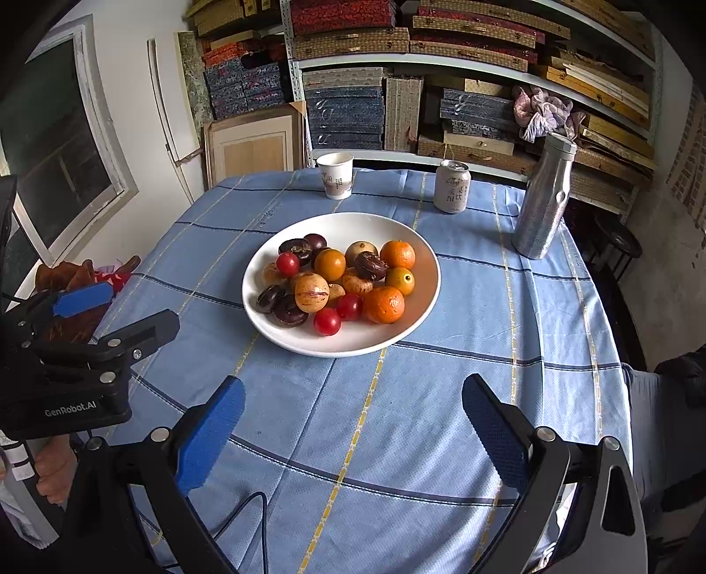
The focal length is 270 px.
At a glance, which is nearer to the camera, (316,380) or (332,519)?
(332,519)

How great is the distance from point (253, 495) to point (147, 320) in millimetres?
204

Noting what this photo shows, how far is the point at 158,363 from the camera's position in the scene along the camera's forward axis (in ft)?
1.00

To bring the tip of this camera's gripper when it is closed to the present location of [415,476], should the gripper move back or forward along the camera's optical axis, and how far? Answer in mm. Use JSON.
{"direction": "forward", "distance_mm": 83}

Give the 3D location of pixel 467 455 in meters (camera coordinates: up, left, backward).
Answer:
(-0.151, -0.110, -0.219)

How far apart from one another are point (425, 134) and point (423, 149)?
121 millimetres

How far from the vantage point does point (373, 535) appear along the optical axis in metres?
0.18

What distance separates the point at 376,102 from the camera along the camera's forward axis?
1.04m

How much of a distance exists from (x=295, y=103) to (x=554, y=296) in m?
1.32

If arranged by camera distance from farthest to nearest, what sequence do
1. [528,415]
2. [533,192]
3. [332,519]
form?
[533,192]
[528,415]
[332,519]

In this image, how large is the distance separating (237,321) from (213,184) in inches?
55.59

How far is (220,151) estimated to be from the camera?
124.1cm

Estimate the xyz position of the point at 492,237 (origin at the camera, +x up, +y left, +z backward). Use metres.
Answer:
(0.111, -0.241, -0.426)

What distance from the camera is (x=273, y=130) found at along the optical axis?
44.86 inches

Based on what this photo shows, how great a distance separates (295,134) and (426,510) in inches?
56.45

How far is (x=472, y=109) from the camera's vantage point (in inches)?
36.32

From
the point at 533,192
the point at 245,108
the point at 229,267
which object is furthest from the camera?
the point at 245,108

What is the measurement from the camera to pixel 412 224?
1.501ft

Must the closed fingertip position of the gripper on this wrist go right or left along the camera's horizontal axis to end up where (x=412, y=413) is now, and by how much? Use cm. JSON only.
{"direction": "right", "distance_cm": 5.7}

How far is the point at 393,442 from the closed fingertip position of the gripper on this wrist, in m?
0.15

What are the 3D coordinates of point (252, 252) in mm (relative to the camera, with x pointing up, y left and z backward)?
(83, 175, -436)

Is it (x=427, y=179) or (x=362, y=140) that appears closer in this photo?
(x=427, y=179)

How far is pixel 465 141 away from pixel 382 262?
1.12m

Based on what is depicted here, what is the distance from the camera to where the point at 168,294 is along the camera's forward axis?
38.7cm

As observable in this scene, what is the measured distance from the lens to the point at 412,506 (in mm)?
193

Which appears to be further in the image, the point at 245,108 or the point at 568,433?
the point at 245,108

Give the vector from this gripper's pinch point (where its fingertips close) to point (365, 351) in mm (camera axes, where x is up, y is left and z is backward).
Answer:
(-13, -9, -134)
